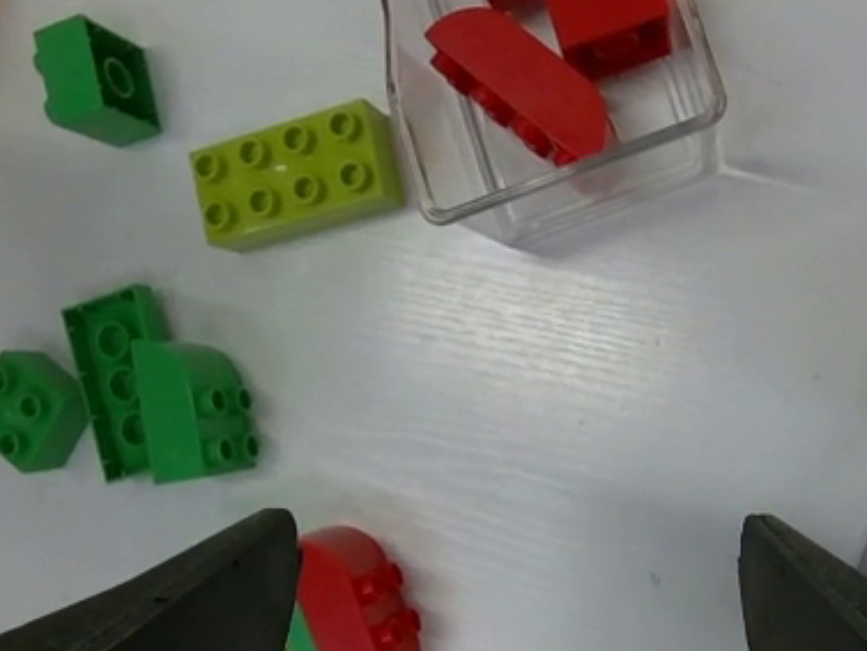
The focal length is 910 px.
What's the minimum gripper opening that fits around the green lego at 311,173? Best guess: 3.4 cm.
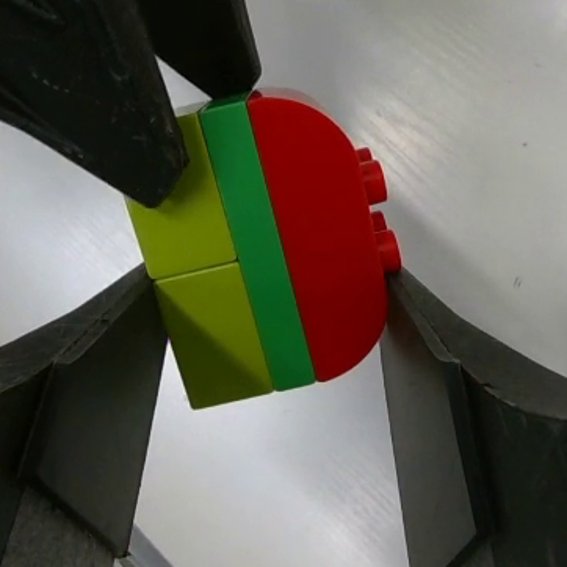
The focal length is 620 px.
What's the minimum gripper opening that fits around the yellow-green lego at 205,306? Best guess: 1.8 cm.
